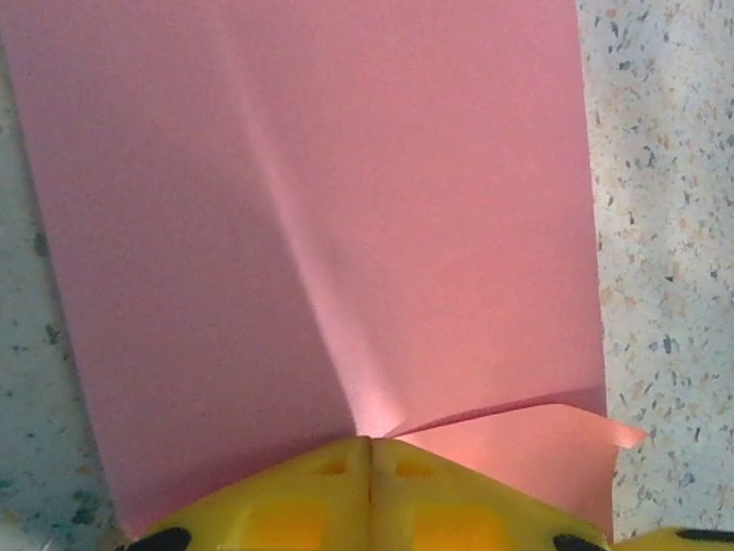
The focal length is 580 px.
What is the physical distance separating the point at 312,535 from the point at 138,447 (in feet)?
0.08

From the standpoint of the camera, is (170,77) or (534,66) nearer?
(170,77)

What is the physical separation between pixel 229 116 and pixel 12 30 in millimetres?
27

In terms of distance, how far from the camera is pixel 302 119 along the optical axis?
8.5 centimetres

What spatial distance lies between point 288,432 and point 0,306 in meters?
0.04

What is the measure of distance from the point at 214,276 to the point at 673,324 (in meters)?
0.12

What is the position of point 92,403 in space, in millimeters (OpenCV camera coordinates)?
(-35, 16, 73)

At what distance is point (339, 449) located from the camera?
3.34 inches

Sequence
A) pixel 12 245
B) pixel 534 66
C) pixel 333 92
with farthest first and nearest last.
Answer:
pixel 534 66
pixel 333 92
pixel 12 245

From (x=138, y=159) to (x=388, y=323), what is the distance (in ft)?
0.15

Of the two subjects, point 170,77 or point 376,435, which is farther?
point 376,435

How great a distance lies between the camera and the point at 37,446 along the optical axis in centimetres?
7.1

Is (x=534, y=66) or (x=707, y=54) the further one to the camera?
(x=707, y=54)

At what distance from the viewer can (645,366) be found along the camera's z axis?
13.7 cm

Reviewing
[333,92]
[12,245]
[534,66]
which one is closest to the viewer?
[12,245]

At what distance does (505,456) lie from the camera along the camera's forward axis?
113 millimetres

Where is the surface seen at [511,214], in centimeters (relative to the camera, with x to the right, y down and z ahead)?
(2.8, -1.2, 11.0)

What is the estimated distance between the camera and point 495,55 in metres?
0.10

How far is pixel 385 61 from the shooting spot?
93mm

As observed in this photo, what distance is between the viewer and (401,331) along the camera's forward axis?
3.86 inches

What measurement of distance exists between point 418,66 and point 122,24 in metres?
0.05

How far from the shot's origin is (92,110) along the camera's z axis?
0.07m

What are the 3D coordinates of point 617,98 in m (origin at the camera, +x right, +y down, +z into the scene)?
(0.055, -0.039, 0.125)
